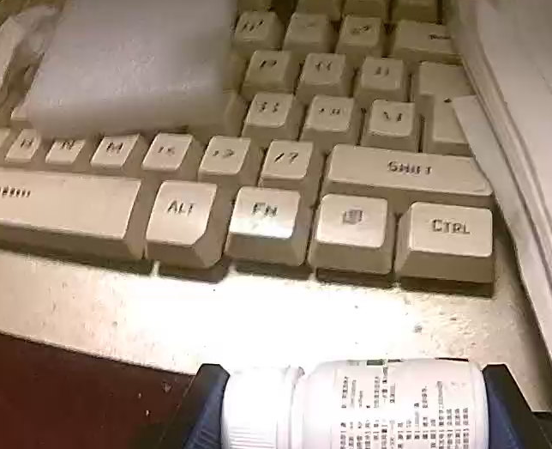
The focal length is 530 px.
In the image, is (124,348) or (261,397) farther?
(124,348)

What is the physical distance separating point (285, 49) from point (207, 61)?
0.033 metres

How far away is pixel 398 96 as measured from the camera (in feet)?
0.522

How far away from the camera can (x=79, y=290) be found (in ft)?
0.514

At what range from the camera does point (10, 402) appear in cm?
14.1

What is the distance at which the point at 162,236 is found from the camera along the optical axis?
143 mm

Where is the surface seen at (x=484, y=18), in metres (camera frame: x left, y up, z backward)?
(-0.062, 0.064, -0.144)

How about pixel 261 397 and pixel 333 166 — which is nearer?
pixel 261 397

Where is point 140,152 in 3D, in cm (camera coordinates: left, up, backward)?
(4.3, 2.3, -16.3)

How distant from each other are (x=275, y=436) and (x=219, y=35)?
120mm

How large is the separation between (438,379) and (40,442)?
111mm

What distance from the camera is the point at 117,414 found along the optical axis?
0.447 ft

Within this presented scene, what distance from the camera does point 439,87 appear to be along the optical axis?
15.7 centimetres

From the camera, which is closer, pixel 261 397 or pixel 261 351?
pixel 261 397

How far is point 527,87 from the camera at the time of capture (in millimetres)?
132

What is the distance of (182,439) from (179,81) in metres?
0.107

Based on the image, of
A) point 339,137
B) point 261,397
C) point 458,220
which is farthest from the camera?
point 339,137

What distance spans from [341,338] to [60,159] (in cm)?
10.5

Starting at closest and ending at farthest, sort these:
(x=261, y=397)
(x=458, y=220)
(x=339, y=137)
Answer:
(x=261, y=397)
(x=458, y=220)
(x=339, y=137)

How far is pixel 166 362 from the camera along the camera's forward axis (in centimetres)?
14.2

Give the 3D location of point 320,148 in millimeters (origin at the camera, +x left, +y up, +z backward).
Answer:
(-13, 22, -155)

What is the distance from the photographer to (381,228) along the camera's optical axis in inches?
5.26

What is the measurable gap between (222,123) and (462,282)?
0.281 ft
